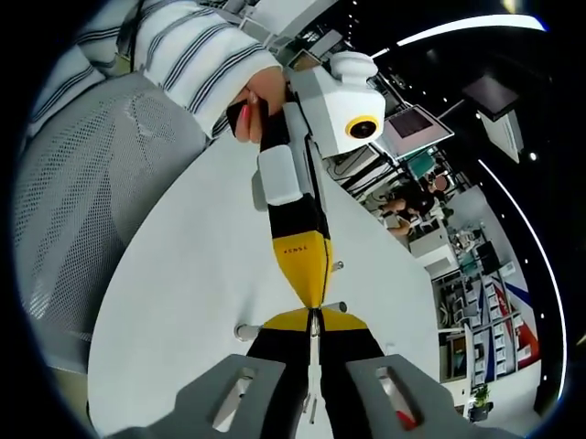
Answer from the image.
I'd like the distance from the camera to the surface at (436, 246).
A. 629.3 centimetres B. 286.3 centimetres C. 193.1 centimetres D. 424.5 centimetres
B
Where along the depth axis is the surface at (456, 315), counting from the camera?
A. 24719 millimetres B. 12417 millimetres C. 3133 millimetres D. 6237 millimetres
C
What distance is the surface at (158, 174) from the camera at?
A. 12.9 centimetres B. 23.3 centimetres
B
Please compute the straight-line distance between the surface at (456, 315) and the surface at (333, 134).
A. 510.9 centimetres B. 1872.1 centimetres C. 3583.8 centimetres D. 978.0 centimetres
A
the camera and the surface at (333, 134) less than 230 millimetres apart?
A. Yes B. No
A
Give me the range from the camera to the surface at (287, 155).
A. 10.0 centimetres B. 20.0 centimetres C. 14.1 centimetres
A
